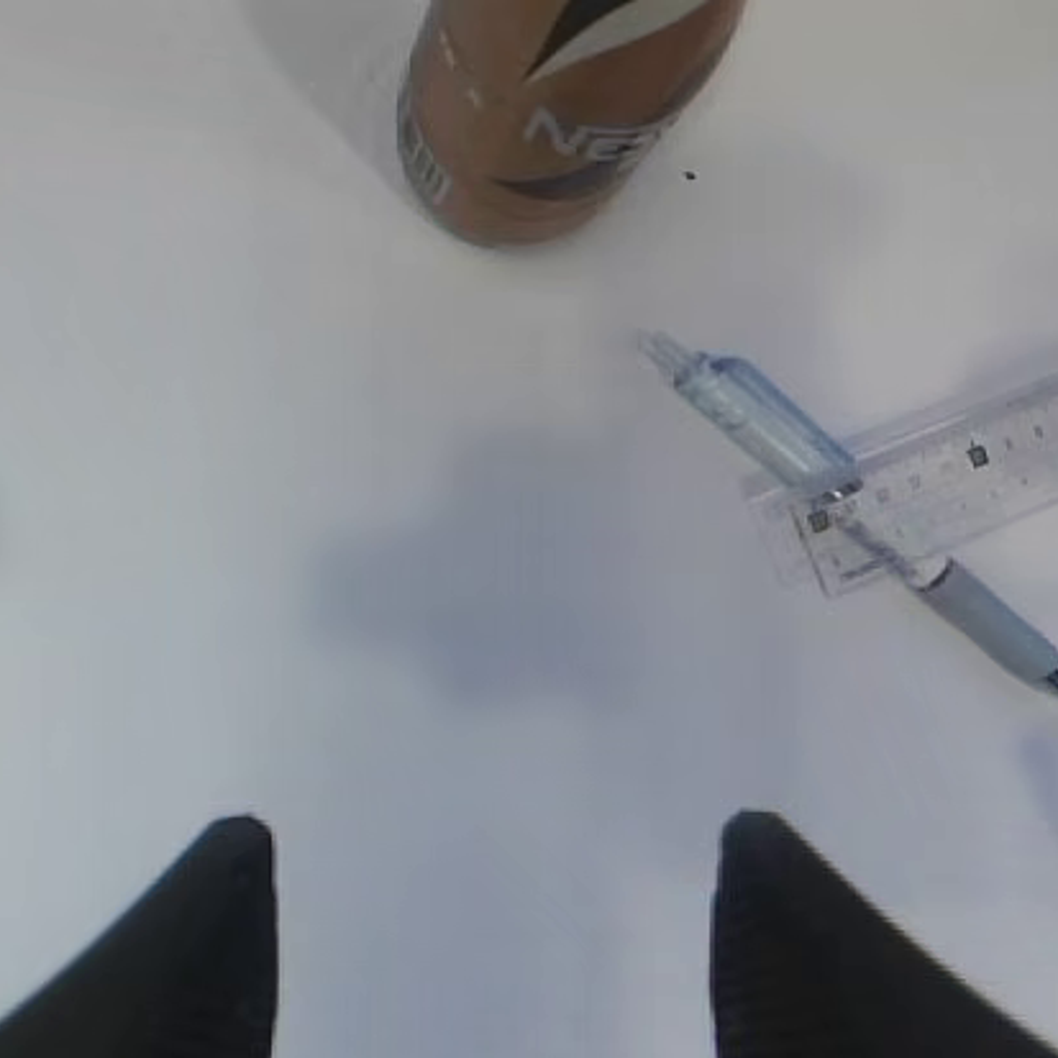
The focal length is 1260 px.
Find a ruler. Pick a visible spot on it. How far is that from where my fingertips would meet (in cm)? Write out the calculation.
Where the fingertips would meet: at (498, 906), depth ~ 12.0 cm
Ruler: at (954, 475), depth ~ 32.7 cm
Forward = object depth - fingertip depth = 32.7 - 12.0 = 20.7 cm
Right of the fingertips ~ 12.1 cm
Down from the fingertips ~ -5.7 cm
Distance = sqrt(forward**2 + right**2 + down**2) = sqrt(20.7**2 + 12.1**2 + (-5.7)**2) = 24.6 cm
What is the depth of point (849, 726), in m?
0.321
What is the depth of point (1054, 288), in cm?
35.7
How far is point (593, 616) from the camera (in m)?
0.308
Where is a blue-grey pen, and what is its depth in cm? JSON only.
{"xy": [733, 395], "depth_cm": 31.6}
